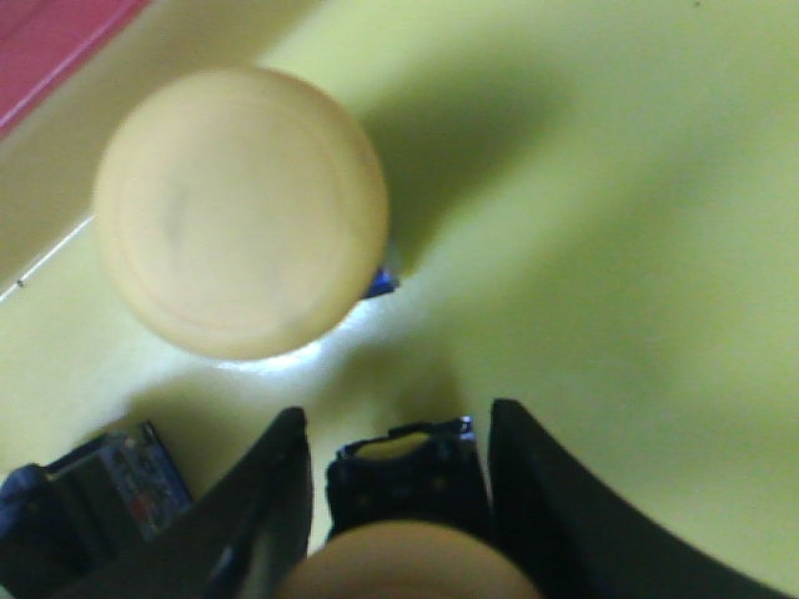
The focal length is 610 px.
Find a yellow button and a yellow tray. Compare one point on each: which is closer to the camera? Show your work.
Yellow button: at (242, 199), depth ≈ 7.8 cm
Yellow tray: at (592, 156), depth ≈ 14.7 cm
Compare the depths: 7.8 < 14.7
Answer: yellow button
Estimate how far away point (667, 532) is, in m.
0.07
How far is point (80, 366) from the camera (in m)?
0.16
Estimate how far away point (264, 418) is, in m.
0.16
